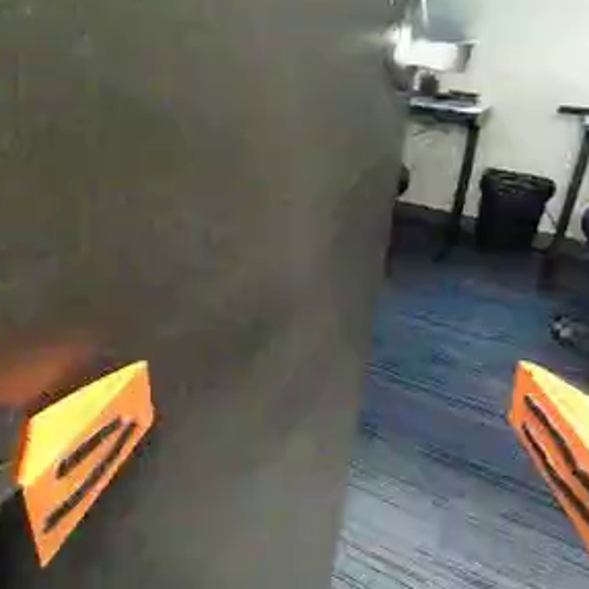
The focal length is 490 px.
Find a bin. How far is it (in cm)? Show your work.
Location: (515, 198)
Opposite edges: (480, 208), (539, 214)
Size in pixels = √((539 - 480)² + (214 - 208)²) = 59 px
Real size ≈ 30.5 cm
Distance = focal length × real size / size in pixels = 490 × 30.5 / 59 = 253.3 cm
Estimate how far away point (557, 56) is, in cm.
244.2
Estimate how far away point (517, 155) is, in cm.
269.6
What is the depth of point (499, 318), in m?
2.014
